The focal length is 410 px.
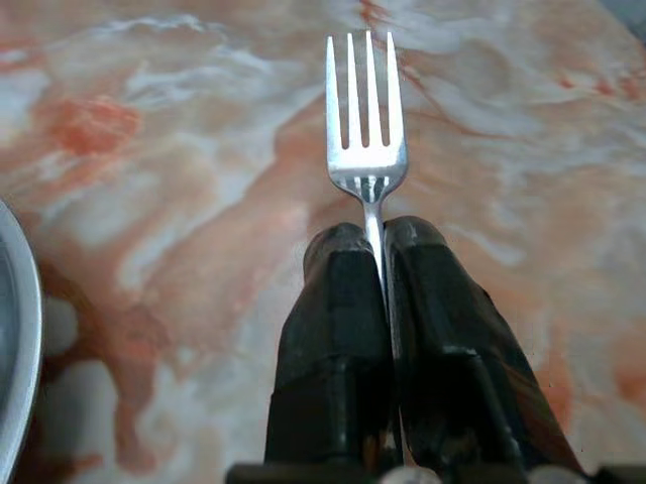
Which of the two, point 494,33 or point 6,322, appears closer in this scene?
point 6,322

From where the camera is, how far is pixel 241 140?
0.656 ft

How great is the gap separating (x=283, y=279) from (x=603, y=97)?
241mm

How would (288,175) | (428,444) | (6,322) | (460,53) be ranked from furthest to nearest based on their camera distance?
(460,53), (288,175), (6,322), (428,444)

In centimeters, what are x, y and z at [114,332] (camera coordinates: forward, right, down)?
(13.7, -7.1, 3.2)

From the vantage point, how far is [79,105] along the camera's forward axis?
0.688 feet

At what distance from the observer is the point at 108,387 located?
0.13m

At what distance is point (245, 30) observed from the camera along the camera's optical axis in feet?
0.88

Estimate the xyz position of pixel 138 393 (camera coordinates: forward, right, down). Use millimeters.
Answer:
(127, -58, 49)

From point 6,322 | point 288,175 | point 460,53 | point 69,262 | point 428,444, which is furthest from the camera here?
point 460,53

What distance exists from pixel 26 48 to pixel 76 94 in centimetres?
5.9

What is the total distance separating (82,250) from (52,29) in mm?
181

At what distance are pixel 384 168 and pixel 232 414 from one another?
88mm

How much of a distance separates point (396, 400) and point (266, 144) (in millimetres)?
155

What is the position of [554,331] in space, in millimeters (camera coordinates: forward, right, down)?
(154, 87, 35)

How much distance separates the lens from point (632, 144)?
22.8 cm

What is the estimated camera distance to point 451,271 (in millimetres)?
71

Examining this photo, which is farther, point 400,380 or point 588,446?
point 588,446

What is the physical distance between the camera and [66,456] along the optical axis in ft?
0.38

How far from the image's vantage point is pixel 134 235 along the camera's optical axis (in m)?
0.16

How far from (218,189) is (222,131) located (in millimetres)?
40

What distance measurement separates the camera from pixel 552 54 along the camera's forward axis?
28.4cm
